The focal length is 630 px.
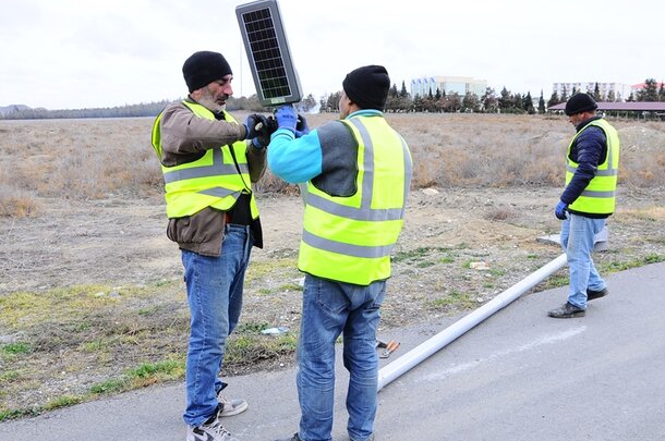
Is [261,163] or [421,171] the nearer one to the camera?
[261,163]

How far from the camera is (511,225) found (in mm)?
10779

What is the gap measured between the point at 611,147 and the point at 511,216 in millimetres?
5674

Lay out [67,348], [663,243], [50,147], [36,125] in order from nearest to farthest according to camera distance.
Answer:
[67,348] < [663,243] < [50,147] < [36,125]

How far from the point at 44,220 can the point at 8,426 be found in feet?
29.7

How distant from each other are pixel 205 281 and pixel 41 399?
1.59 m

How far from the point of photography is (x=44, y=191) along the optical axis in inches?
592

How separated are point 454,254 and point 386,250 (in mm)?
5255

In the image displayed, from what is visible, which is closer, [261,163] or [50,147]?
[261,163]

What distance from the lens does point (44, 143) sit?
3052cm

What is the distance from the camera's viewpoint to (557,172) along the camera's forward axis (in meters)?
17.3

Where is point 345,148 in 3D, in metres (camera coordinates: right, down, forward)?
(0.07, -0.37, 3.22)

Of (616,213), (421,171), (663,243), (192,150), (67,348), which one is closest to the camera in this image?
(192,150)

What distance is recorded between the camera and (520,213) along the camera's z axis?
1185 cm

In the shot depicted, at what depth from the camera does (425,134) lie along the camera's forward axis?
33346 millimetres

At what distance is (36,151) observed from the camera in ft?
86.9

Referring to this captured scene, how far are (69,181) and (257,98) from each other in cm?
1356

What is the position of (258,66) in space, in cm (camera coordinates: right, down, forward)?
(-45, -94, 381)

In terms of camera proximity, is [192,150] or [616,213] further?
[616,213]

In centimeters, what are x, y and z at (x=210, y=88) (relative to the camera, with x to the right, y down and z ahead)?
(-71, -77, 364)

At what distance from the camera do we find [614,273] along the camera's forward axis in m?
7.30

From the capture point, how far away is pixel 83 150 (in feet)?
80.5

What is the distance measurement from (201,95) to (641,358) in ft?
12.6
